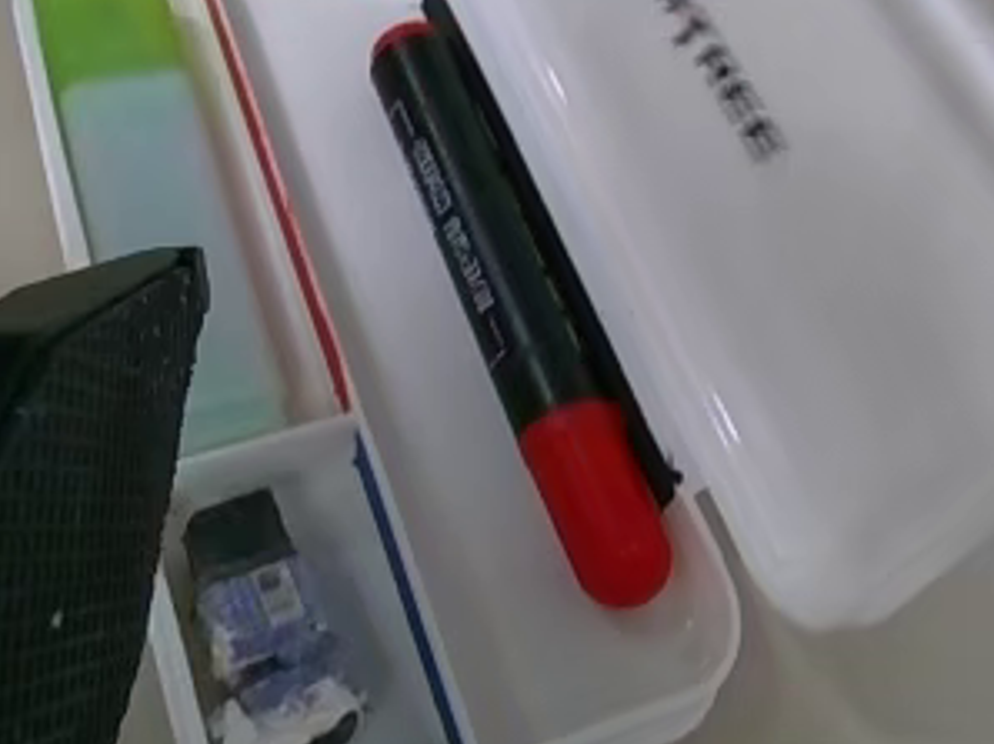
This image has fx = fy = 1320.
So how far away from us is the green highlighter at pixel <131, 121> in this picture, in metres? 0.27
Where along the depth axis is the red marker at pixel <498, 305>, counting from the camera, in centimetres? 23
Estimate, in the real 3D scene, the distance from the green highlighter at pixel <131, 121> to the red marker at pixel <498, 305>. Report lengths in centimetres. 9
